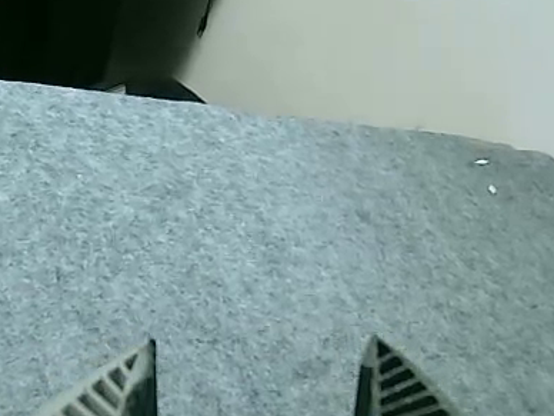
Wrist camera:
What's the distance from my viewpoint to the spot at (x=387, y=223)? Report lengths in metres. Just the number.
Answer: 0.354
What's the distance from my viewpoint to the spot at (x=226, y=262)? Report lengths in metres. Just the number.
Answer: 0.287
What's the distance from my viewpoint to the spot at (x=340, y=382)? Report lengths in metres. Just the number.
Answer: 0.258
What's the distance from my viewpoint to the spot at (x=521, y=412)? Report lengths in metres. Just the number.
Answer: 0.282
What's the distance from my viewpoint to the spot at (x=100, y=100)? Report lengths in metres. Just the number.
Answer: 0.345
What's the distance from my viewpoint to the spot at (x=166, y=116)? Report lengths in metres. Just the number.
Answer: 0.357
